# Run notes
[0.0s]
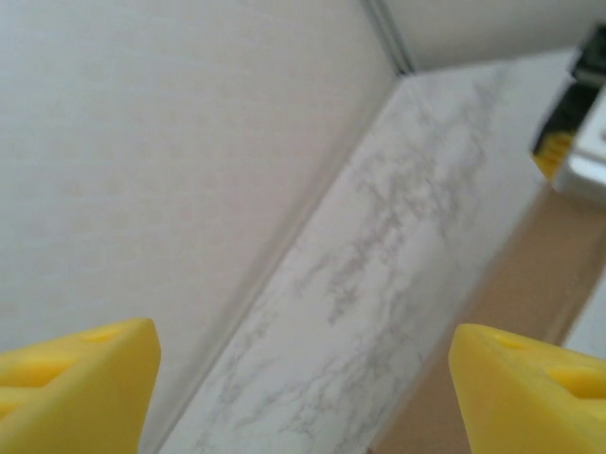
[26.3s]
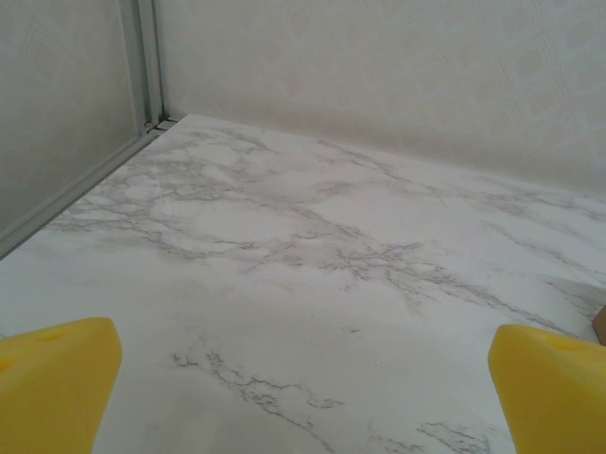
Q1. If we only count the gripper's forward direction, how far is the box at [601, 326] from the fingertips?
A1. That'd be 12.7cm.

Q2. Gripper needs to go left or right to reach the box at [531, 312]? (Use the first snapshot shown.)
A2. The box at [531, 312]? right.

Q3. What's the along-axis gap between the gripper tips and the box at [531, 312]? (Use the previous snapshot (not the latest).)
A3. That'd be 8.4cm.

